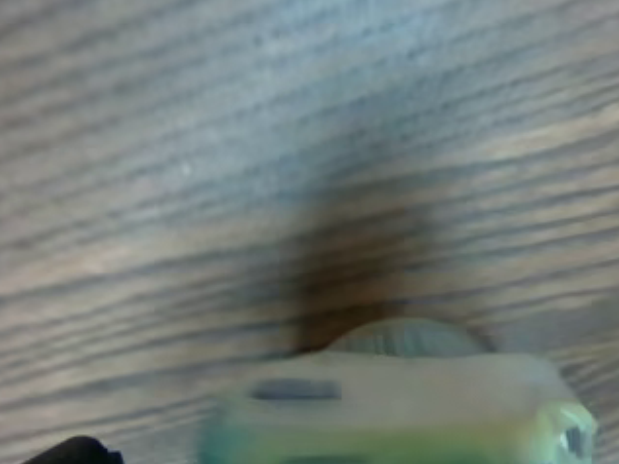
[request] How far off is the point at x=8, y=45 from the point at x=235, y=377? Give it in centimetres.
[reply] 10.9
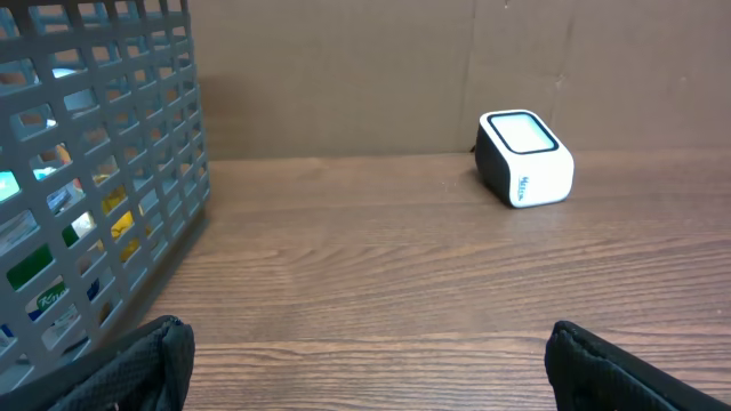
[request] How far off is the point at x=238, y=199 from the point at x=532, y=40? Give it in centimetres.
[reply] 48.2
